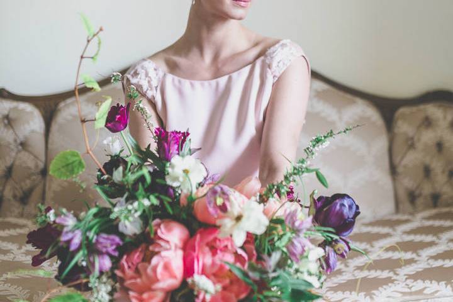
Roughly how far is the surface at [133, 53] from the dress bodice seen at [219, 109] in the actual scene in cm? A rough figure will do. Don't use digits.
Seventy-one centimetres.
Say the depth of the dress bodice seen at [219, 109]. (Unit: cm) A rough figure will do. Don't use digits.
One hundred eighty centimetres.
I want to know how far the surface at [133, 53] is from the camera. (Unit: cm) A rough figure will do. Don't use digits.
Two hundred forty-three centimetres.
